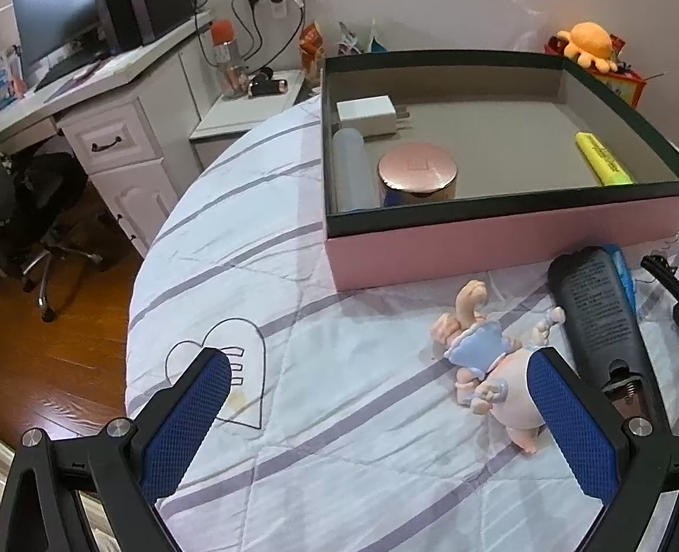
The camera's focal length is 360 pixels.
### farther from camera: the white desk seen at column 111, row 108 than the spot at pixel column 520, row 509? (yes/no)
yes

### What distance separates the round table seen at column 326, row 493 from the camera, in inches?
6

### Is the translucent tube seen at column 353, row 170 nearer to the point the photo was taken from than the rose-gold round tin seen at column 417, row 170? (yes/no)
no

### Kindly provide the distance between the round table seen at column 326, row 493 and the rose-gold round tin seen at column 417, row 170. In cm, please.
17

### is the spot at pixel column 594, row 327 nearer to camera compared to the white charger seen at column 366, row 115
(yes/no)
yes

